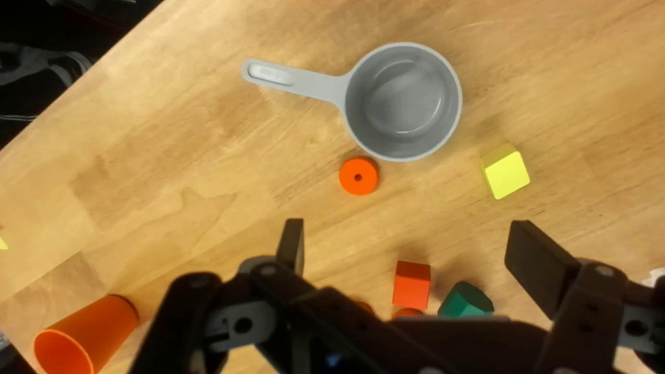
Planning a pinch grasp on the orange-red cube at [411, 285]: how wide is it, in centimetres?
3.3
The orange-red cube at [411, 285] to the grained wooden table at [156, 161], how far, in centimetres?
29.3
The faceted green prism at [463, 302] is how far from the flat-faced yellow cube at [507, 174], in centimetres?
12.1
